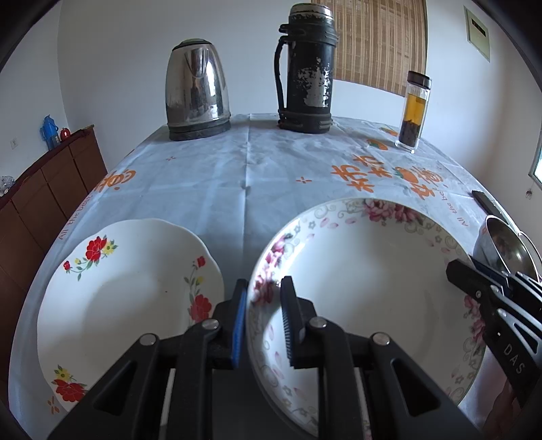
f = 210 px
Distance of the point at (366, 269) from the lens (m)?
0.152
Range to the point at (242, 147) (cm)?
36.2
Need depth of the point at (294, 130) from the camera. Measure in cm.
44.0
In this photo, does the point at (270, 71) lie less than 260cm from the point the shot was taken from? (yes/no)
Yes.
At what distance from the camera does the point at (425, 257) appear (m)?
0.137
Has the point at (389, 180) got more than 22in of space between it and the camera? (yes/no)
No.
